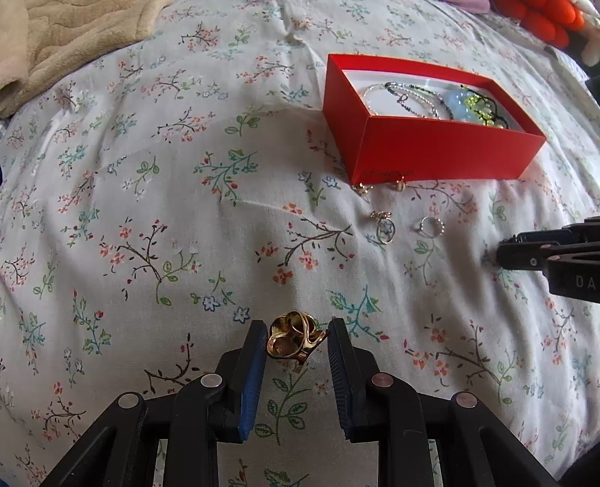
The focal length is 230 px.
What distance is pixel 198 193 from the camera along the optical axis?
176 mm

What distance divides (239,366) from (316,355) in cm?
5.8

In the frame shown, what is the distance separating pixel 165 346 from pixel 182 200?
0.316 ft

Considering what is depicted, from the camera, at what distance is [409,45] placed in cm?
28.9

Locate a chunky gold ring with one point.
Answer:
(294, 341)

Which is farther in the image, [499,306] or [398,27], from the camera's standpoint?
[398,27]

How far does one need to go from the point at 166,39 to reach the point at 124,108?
0.141m

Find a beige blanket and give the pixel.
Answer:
[56,45]

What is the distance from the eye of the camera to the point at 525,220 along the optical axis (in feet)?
0.593

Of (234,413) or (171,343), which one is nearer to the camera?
(234,413)

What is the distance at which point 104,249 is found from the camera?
0.531 feet

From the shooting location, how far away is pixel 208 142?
194mm

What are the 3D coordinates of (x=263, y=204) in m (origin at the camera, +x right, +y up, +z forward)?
(-0.023, 0.030, 0.170)

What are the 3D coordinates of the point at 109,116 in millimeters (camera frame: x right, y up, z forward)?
(-229, 163, 242)

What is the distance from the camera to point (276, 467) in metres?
0.104

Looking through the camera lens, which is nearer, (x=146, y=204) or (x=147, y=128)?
(x=146, y=204)

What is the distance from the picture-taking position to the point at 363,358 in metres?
0.091

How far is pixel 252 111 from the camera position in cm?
20.8

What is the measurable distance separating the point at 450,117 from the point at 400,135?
76mm
